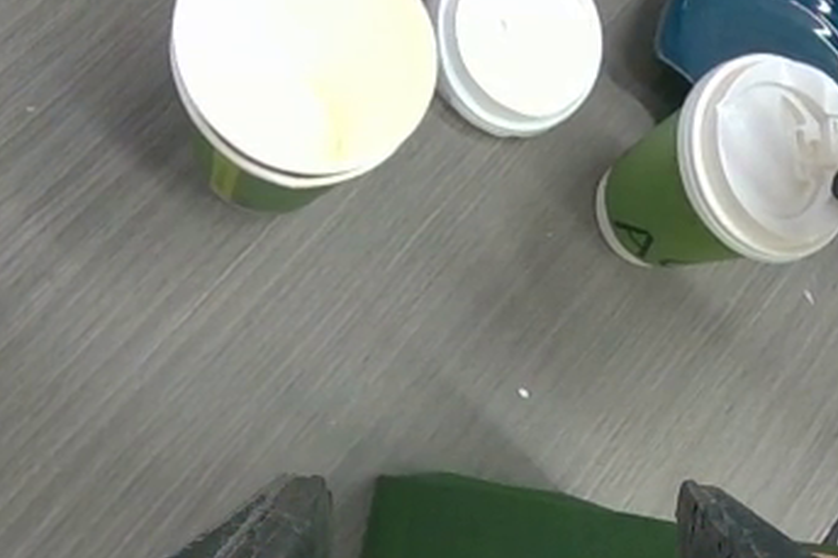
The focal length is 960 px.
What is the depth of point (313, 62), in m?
0.325
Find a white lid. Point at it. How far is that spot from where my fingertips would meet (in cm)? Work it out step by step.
Where the fingertips would meet: at (499, 493), depth ≈ 14.9 cm
White lid: at (771, 127), depth ≈ 40.7 cm
Ahead = object depth - fingertip depth = 40.7 - 14.9 = 25.8 cm
Right of the fingertips ≈ 11.0 cm
Down from the fingertips ≈ -12.4 cm
Distance = sqrt(ahead^2 + right^2 + down^2) = sqrt(25.8^2 + 11.0^2 + (-12.4)^2) = 30.7 cm
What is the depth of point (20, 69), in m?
0.402
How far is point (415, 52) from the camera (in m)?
0.337
